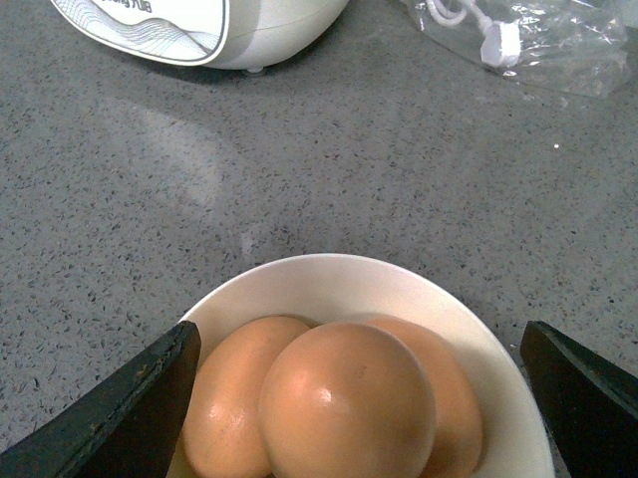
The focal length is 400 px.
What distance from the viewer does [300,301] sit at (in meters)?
0.14

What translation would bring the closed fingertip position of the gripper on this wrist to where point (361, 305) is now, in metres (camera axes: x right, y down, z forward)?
(0.007, -0.001, 0.042)

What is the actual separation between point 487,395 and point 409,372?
5.7cm

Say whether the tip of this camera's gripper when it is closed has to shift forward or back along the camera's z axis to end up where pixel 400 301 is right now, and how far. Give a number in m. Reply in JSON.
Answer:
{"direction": "forward", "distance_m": 0.036}

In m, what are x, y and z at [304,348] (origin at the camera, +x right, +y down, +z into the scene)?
(-0.003, 0.022, 0.085)

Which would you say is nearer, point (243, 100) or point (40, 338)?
point (40, 338)

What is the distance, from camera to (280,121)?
0.860 feet

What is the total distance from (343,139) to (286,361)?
0.635 feet

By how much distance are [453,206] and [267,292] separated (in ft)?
0.44

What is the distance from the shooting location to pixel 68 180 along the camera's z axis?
0.22 meters

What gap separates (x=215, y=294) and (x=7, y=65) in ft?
0.95

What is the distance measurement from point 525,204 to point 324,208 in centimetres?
11.8

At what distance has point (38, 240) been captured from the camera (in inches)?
7.73

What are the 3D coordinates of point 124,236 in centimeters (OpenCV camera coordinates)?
(-9.9, -0.4, 20.0)

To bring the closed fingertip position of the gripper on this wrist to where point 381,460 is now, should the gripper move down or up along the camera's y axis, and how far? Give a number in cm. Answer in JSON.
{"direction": "down", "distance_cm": 1.9}

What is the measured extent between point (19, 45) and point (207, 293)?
0.914 feet

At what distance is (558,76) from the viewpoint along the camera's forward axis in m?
0.30

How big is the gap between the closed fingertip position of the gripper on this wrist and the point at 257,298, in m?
0.05

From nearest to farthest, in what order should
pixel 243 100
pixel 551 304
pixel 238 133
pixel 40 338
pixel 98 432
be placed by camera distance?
pixel 98 432 → pixel 40 338 → pixel 551 304 → pixel 238 133 → pixel 243 100

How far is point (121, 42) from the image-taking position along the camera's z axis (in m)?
0.26

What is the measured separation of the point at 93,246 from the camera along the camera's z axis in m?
0.20

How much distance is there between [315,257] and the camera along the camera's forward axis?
0.14 meters

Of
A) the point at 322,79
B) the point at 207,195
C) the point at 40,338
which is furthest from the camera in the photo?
the point at 322,79

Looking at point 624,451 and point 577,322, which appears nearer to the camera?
point 624,451

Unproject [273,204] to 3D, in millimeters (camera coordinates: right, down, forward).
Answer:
(-25, -22, 218)

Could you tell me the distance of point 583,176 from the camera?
0.25 meters

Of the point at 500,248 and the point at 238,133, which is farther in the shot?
the point at 238,133
